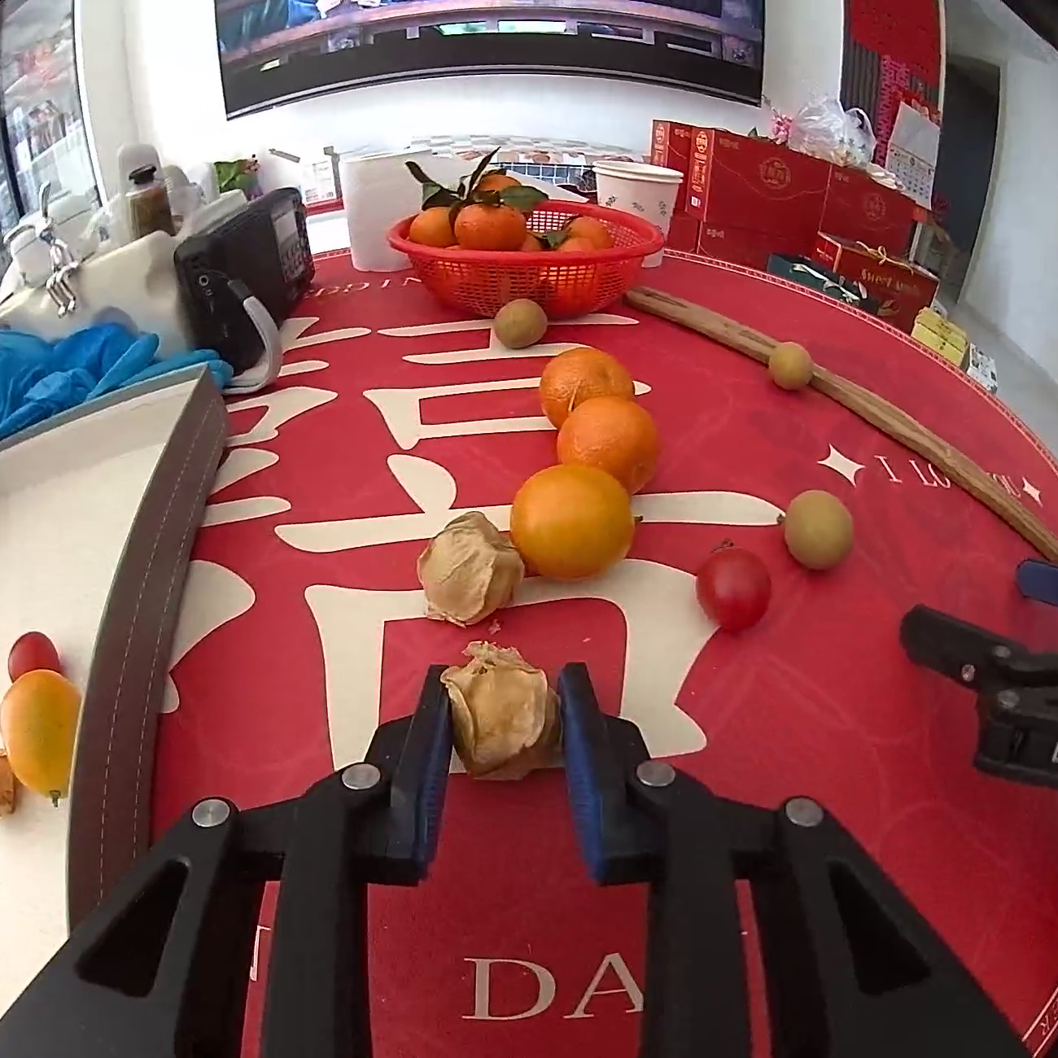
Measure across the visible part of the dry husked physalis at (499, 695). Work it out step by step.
True size ≈ 3.3 cm
Edge pixels: (490, 643), (516, 780)
Size in the image = √((516 − 490)² + (780 − 643)²) = 139 px
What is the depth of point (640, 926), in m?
0.090
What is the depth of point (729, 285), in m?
0.332
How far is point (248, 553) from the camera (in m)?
0.164
